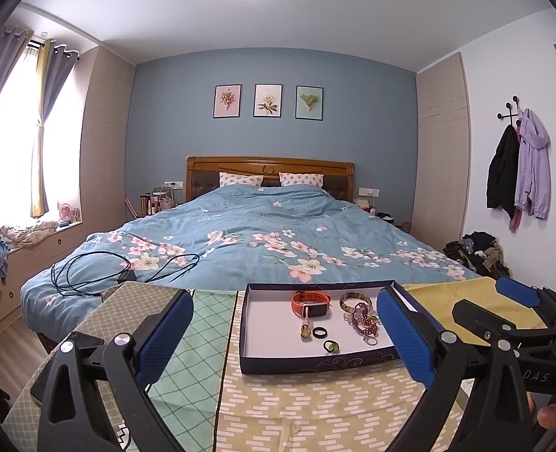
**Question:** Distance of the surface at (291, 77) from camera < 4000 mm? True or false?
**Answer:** true

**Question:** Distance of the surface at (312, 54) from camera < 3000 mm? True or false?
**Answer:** true

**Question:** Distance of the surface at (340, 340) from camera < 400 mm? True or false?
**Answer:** true

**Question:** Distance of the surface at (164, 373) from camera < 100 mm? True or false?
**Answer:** false

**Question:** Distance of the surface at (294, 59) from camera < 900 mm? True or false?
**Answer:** false

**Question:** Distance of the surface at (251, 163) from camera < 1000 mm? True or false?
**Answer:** false

